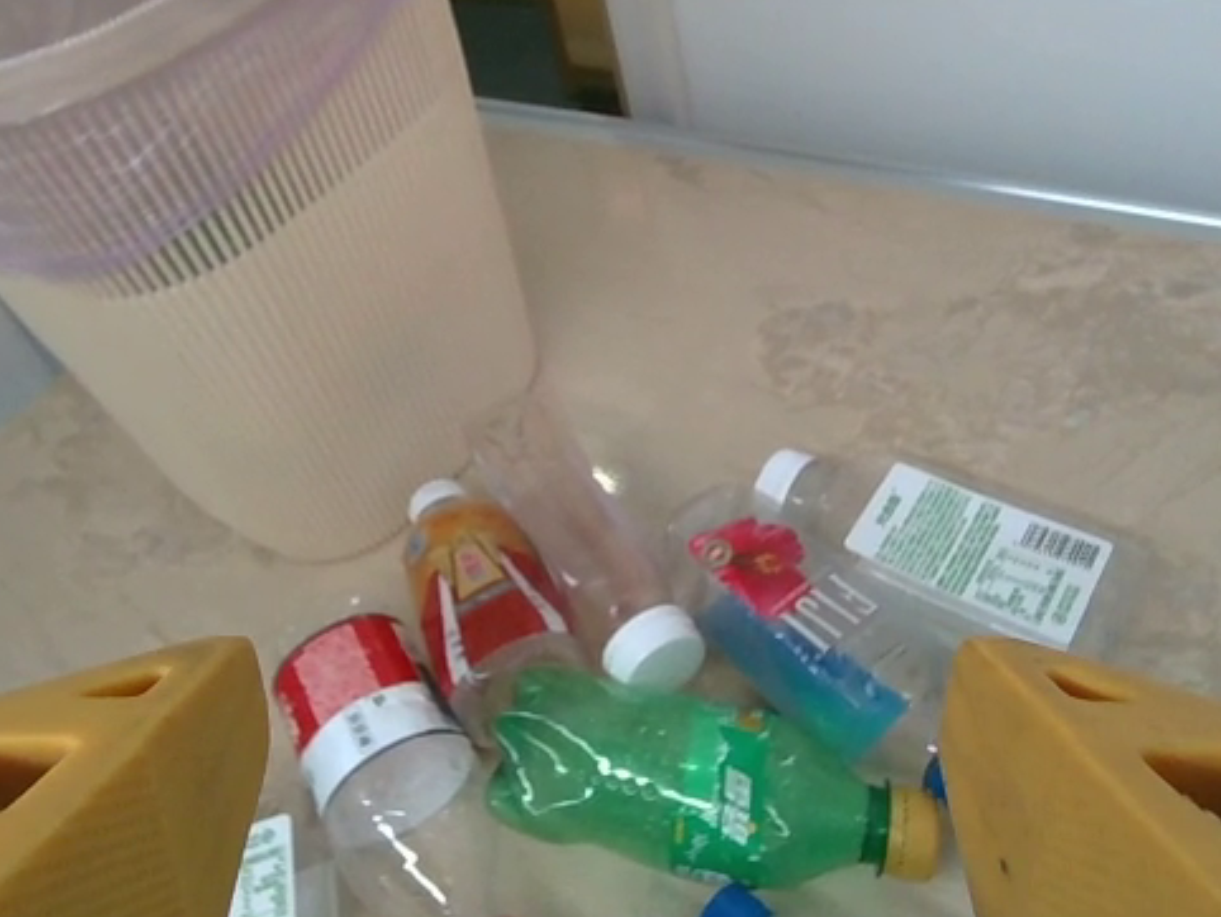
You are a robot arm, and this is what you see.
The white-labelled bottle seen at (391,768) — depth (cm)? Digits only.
37.2

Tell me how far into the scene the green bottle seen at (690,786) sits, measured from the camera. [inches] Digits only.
13.6

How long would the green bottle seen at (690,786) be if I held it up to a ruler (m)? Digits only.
0.158

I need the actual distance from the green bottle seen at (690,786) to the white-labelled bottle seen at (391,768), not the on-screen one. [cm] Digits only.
11.3

